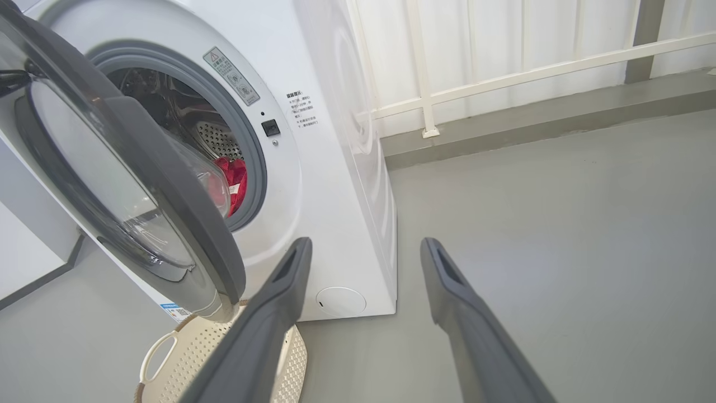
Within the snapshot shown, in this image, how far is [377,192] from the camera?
0.569 meters

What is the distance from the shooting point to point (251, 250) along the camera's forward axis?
524 mm

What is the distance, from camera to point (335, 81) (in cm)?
39.6

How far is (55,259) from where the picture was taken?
124.9 centimetres

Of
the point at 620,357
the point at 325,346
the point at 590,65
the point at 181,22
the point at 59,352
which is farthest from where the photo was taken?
the point at 590,65

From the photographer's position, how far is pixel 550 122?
95.0 cm

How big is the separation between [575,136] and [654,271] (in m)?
0.629

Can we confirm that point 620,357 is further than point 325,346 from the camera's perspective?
No

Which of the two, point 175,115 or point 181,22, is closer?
point 181,22

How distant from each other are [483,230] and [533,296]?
21.7 cm

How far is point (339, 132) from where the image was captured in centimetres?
37.2

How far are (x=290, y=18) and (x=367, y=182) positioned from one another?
0.885 ft

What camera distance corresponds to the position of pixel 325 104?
13.46 inches

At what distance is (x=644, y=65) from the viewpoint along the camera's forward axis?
0.950 metres

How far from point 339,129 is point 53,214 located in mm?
1830

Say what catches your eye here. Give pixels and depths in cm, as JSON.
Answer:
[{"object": "wall", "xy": [504, 72], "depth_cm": 99.8}]

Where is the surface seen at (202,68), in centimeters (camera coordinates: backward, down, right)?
(-35.0, -17.3, -19.8)

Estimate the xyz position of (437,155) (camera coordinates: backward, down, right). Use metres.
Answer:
(-1.060, -0.173, 0.324)
